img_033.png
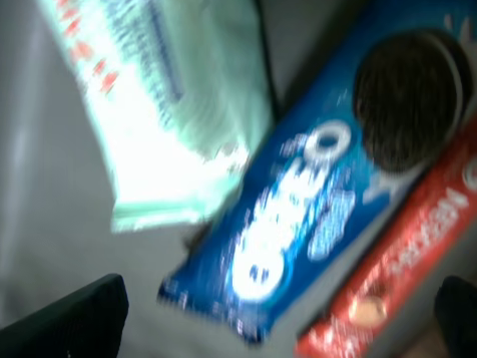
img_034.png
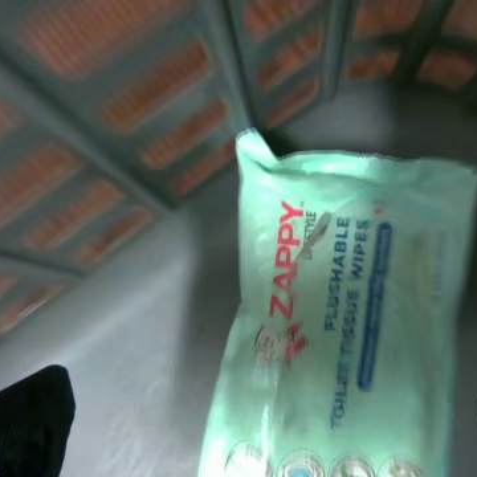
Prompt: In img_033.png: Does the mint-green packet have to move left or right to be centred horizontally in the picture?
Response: right

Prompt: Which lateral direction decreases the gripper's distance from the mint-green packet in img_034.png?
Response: right

